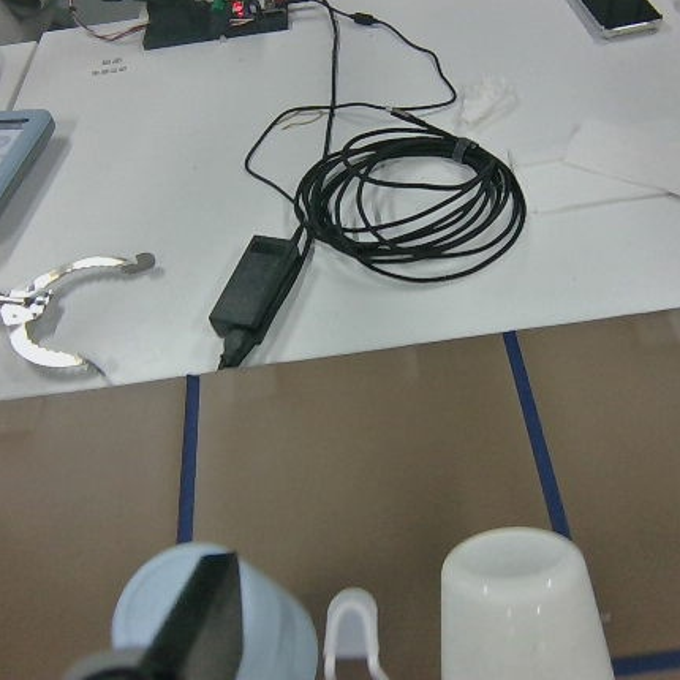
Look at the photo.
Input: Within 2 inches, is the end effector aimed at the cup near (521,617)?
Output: no
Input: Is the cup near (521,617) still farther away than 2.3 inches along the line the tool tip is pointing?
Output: yes
